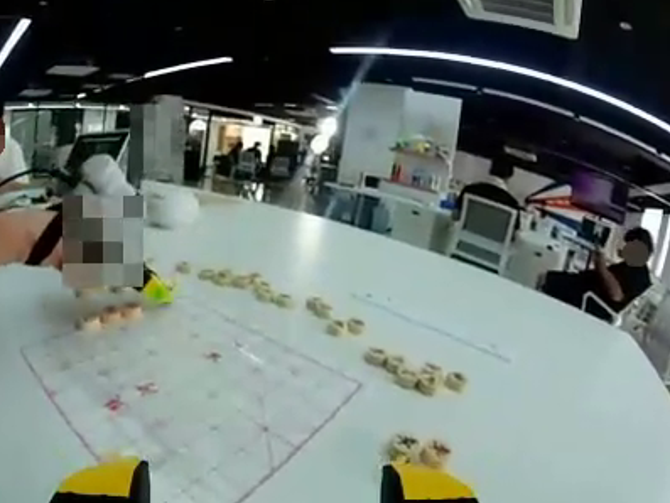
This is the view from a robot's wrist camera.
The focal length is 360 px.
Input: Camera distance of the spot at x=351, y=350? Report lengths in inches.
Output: 16.5
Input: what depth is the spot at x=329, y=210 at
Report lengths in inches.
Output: 181.3
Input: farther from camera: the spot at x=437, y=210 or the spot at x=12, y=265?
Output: spot at x=437, y=210
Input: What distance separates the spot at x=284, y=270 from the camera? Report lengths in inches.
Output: 25.8
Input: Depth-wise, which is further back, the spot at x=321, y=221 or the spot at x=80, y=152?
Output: spot at x=321, y=221
